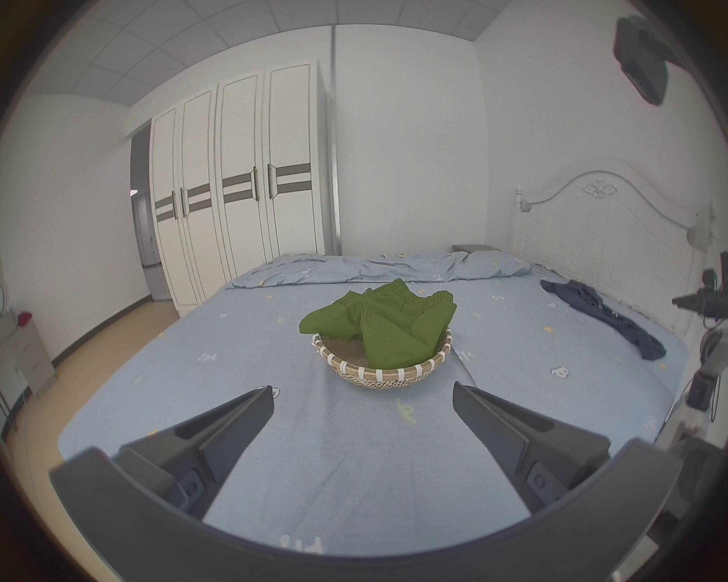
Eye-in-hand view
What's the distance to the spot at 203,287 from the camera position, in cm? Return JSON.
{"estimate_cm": 144.1}
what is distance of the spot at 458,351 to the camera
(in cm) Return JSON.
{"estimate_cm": 40.7}
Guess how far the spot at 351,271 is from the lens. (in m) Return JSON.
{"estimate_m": 0.908}
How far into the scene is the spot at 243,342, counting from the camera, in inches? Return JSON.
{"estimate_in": 18.3}
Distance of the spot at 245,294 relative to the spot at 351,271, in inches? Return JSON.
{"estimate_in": 19.5}
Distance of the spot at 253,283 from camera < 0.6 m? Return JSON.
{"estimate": false}
